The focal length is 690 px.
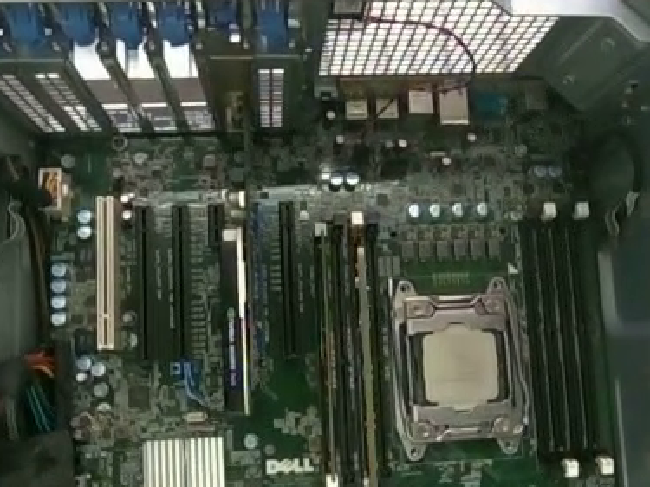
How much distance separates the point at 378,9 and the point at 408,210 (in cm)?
14.4

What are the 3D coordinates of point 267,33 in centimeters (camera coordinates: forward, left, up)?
(29.6, 2.4, 8.9)

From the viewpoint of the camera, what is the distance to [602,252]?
41.4 cm

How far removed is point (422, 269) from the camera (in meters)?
0.406

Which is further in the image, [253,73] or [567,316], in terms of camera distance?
[567,316]

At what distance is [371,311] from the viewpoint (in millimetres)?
398

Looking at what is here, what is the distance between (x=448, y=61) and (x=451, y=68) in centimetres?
1.2

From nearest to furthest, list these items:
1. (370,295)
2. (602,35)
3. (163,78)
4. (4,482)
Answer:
(4,482)
(602,35)
(163,78)
(370,295)

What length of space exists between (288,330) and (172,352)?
0.067 m

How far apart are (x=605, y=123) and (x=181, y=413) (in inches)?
11.46

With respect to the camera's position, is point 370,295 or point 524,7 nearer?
point 524,7

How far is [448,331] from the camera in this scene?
1.300 ft

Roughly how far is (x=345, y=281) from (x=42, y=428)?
179 millimetres

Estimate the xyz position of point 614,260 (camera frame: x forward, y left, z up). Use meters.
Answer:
(0.404, -0.172, -0.010)

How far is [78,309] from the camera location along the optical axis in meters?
0.386

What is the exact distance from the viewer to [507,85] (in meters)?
0.404

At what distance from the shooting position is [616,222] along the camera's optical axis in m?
0.396

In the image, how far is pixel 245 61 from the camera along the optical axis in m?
0.308

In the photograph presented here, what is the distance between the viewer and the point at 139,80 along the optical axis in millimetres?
330

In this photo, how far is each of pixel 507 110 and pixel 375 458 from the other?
224 millimetres

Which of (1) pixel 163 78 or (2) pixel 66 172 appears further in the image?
(2) pixel 66 172

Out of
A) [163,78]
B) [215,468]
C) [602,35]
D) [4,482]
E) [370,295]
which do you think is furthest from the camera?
[370,295]

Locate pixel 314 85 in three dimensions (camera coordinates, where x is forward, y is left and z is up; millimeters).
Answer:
(390, 6, 89)
